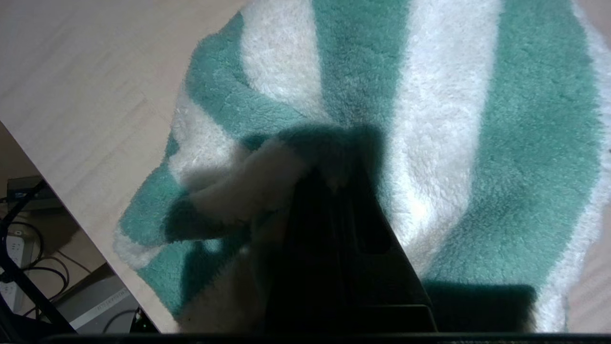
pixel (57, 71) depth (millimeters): 177
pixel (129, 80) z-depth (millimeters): 175
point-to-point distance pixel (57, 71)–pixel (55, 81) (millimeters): 6
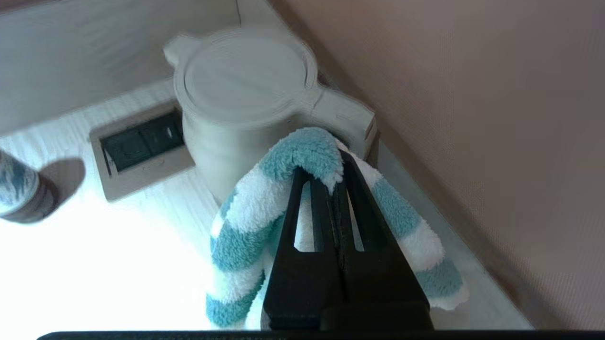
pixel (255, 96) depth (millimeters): 235
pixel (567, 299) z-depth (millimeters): 184
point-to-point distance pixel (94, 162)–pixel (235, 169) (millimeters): 277
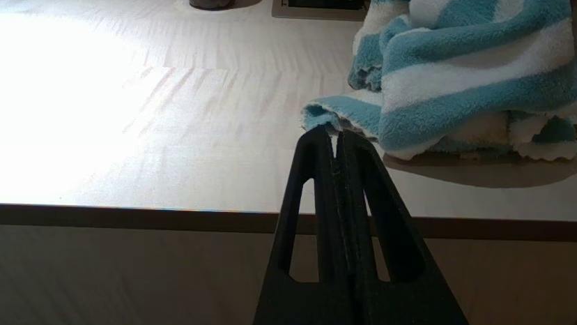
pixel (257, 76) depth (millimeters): 444
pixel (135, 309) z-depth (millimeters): 356
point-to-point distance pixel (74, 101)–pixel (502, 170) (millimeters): 359
